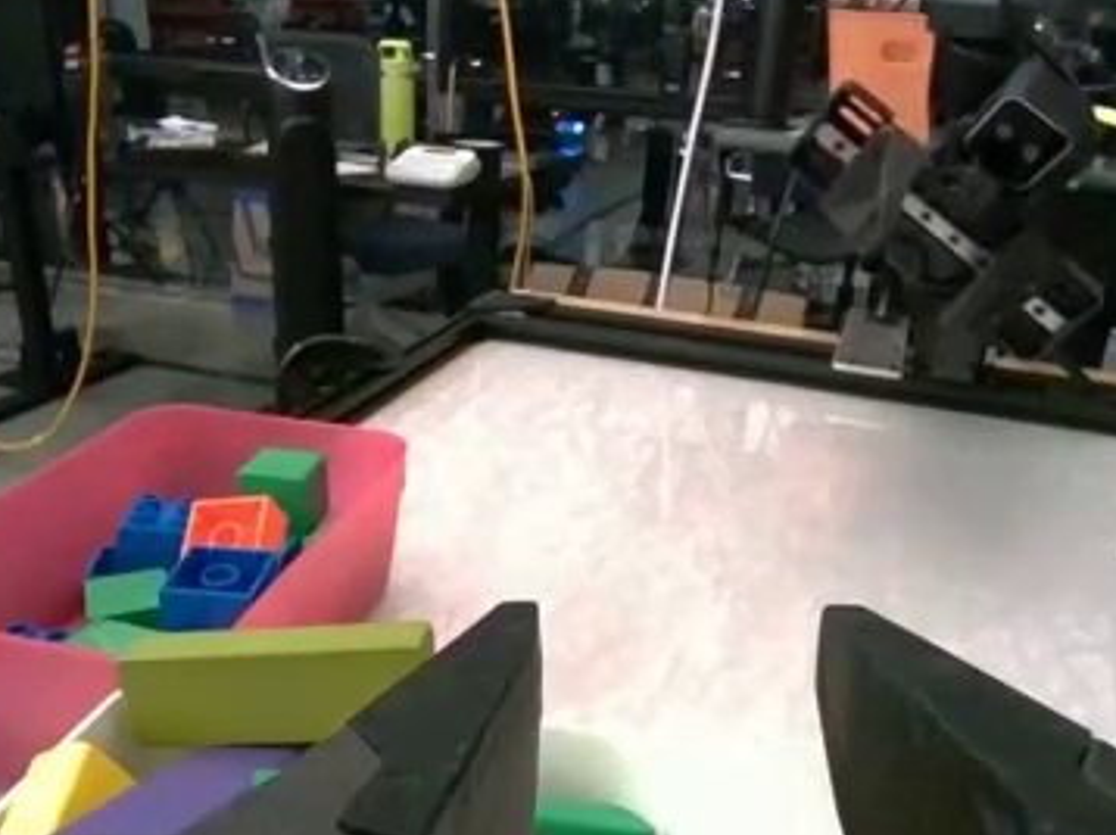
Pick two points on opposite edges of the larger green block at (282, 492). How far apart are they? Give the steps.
Real span ≈ 3.5 cm
Edge pixels: (241, 492), (325, 492)
Apparent span = 325 - 241 = 84 px
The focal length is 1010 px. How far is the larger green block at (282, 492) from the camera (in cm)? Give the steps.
Depth = focal length × real span / apparent span = 1010 × 3.5 / 84 = 42.1 cm
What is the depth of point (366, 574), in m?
0.407
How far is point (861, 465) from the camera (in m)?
0.573
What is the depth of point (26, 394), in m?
2.711
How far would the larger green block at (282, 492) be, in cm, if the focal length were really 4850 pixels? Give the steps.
Depth = focal length × real span / apparent span = 4850 × 3.5 / 84 = 202.1 cm
